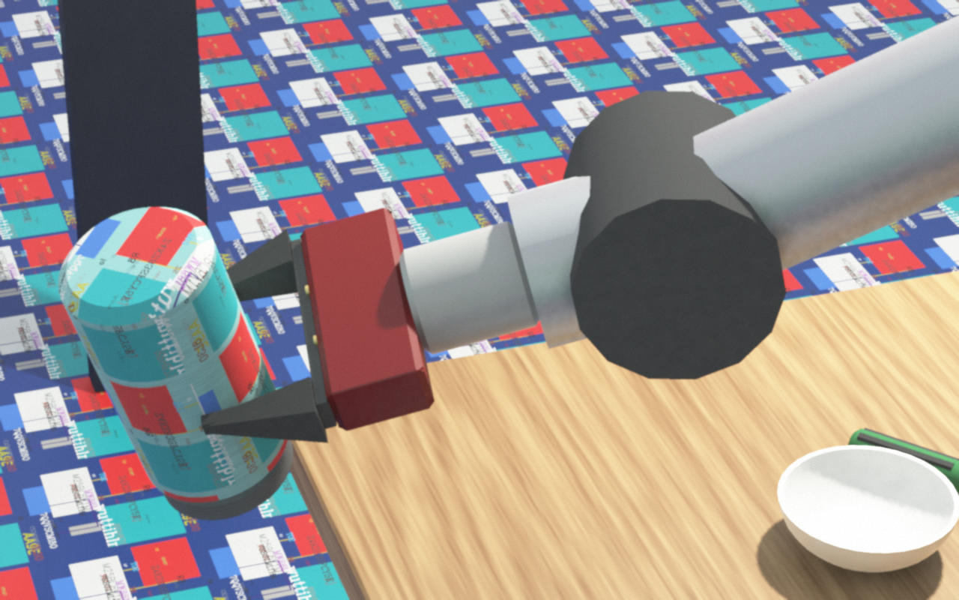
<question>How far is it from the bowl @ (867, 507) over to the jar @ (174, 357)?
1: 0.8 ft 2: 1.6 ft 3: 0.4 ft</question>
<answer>2</answer>
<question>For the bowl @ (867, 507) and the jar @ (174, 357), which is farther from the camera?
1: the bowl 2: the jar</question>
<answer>1</answer>
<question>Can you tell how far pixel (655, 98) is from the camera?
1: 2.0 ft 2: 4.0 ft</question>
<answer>2</answer>
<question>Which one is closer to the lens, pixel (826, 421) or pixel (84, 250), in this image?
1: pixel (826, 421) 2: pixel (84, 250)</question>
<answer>2</answer>
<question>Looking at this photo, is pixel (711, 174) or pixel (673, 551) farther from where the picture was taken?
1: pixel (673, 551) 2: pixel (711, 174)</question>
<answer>1</answer>
